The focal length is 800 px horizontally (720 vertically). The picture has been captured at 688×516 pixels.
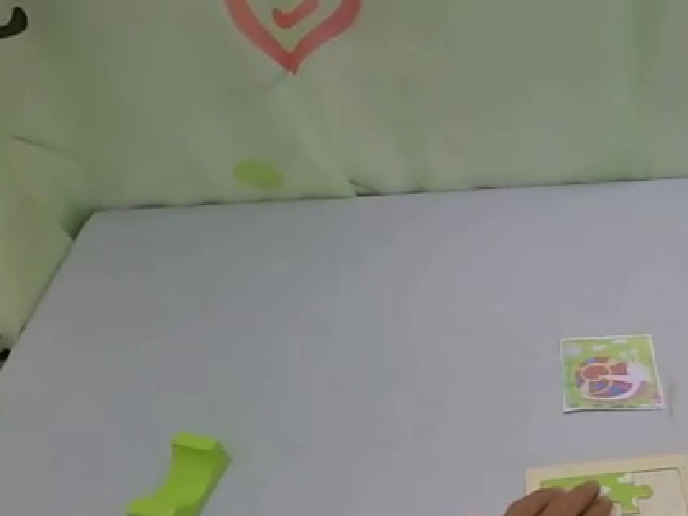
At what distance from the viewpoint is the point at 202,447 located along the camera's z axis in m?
0.58

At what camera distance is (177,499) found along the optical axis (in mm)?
549

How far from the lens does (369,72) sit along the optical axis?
0.66 m

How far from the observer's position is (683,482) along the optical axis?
0.49 metres

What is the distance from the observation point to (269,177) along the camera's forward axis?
756 millimetres

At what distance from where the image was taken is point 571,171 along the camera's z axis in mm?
705

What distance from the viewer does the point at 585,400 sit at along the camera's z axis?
1.813 feet

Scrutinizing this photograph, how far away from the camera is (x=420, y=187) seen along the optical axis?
75.2 cm

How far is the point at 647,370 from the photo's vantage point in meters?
0.56
